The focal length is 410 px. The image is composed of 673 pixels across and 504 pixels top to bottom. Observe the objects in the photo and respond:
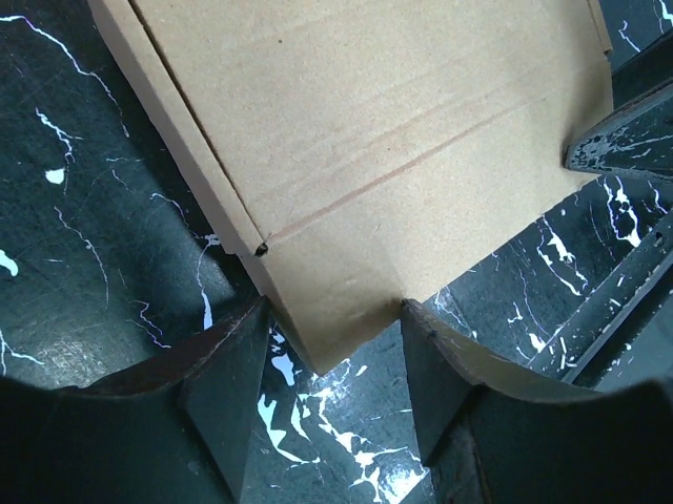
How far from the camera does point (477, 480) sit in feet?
0.23

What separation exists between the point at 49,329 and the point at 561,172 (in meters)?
0.21

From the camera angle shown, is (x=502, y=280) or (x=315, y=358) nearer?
(x=315, y=358)

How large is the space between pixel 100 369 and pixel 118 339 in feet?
0.04

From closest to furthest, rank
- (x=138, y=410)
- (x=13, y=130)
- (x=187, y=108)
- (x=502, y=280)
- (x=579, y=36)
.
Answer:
(x=138, y=410)
(x=187, y=108)
(x=13, y=130)
(x=579, y=36)
(x=502, y=280)

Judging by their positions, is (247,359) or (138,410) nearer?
(138,410)

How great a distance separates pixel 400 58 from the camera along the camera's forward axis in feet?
0.45

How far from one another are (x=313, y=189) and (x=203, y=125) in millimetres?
36

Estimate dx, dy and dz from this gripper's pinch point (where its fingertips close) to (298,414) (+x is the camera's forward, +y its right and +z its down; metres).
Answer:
(0.024, -0.015, 0.048)

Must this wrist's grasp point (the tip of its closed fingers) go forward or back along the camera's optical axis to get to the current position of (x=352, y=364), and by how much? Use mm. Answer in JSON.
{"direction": "forward", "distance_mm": 34}

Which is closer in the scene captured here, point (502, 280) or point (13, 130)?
point (13, 130)

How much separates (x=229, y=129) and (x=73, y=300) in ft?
0.28

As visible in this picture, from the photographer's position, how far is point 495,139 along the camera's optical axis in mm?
156

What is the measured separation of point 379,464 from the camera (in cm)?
18.7

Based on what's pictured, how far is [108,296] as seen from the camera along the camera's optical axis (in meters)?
0.15

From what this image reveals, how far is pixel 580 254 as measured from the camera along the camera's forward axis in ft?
0.79

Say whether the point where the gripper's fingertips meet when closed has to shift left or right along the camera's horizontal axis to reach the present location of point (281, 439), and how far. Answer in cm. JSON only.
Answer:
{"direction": "left", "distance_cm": 2.2}

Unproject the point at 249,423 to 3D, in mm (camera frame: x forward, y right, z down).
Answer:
(123, -27, 50)

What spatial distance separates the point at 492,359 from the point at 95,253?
135mm

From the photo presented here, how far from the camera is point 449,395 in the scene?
87 millimetres

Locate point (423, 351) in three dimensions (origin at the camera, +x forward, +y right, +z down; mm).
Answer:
(114, 24, 27)

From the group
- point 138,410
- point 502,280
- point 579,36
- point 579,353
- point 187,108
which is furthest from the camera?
point 579,353

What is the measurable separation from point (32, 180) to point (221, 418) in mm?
111

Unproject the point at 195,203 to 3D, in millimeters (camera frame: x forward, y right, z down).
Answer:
(159, -56, -21)

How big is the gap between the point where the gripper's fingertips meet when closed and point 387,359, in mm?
55

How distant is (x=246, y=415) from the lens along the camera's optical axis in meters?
0.12

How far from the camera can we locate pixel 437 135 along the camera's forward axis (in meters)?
0.14
